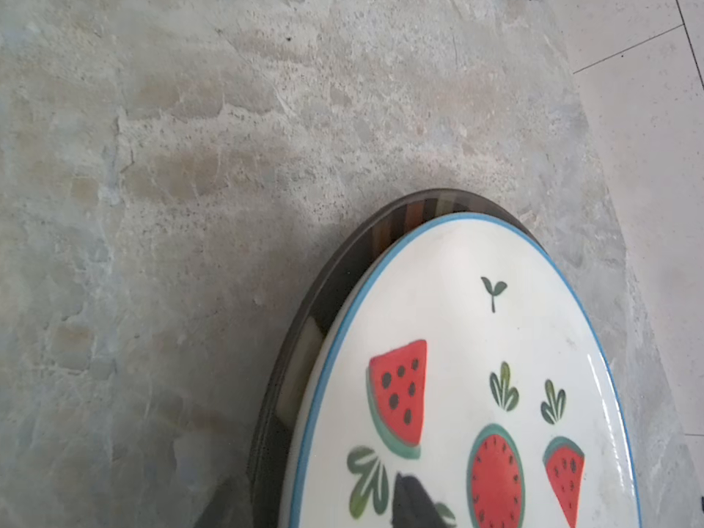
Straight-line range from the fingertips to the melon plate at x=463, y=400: 4in.
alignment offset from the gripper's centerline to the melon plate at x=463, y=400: Right: 2in, down: 2in.
